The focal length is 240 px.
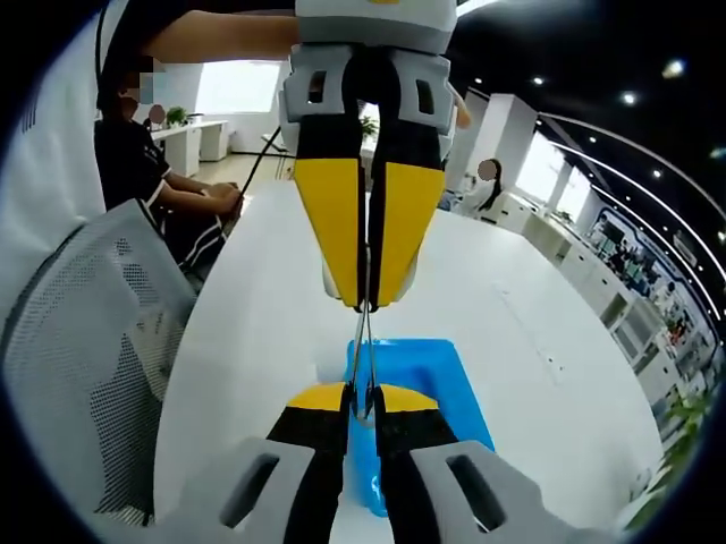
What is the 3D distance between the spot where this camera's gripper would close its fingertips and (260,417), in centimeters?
13.8

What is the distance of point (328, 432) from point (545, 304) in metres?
0.674

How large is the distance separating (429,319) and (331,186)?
325 mm

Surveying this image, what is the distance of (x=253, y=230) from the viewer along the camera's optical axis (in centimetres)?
43.2

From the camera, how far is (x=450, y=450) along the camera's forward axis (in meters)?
0.052

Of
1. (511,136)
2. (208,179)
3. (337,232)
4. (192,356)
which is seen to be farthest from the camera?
(511,136)

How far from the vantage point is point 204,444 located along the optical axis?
0.139 meters

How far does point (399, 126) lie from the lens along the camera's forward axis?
0.076 m

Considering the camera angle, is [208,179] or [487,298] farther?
[208,179]

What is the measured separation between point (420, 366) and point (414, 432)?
0.217 m

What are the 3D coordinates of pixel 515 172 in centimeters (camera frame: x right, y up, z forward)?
(286.0, 199.8, 361.4)

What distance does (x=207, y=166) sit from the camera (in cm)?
297.3

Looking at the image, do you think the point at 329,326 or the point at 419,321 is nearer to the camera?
the point at 329,326

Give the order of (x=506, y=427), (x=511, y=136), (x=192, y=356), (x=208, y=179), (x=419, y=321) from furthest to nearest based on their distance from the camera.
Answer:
1. (x=511, y=136)
2. (x=208, y=179)
3. (x=419, y=321)
4. (x=506, y=427)
5. (x=192, y=356)

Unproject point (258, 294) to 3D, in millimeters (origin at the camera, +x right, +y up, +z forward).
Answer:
(-149, -23, 309)

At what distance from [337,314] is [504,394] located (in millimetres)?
267

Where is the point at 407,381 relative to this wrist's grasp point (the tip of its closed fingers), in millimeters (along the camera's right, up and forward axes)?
(45, -59, 133)

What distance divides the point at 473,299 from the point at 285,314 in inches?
13.63

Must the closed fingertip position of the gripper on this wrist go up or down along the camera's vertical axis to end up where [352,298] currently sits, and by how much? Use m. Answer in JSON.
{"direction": "up", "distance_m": 0.055}

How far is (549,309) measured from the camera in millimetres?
504

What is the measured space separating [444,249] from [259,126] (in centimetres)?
451.6

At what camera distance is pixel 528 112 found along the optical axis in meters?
2.800

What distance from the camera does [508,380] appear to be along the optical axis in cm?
29.2

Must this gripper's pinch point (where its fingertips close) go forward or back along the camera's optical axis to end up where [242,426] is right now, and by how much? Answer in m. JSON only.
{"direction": "forward", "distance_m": 0.044}

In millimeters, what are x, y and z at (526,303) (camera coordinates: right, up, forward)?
(395, -63, 491)

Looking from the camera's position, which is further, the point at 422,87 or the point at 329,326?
the point at 329,326

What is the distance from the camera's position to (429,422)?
0.233 feet
